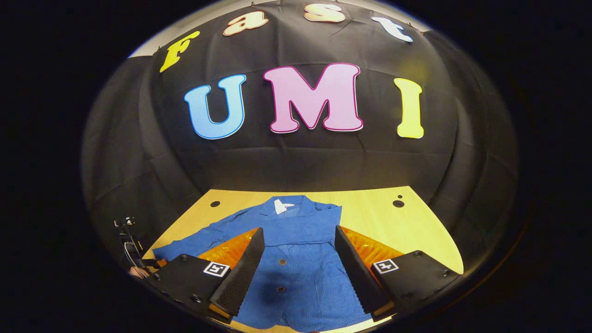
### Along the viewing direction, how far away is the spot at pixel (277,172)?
I'd say 682 mm.

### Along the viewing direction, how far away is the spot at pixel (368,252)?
I'd say 86 mm.

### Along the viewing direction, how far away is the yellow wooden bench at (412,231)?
I'd say 361 mm.

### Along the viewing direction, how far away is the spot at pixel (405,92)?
I'd say 395 mm.

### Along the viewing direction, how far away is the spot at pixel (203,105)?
I'd say 512 mm.

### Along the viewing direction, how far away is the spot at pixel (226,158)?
I'd say 669 mm.

